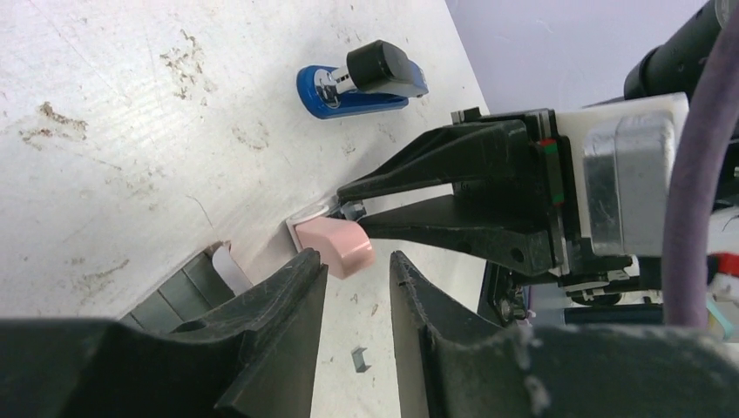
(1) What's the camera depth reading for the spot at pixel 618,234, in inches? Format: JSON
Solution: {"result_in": 4.7}
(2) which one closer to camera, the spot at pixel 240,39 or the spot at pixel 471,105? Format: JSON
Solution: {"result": "spot at pixel 240,39"}
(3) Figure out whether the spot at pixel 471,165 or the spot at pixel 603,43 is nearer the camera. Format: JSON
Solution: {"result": "spot at pixel 471,165"}
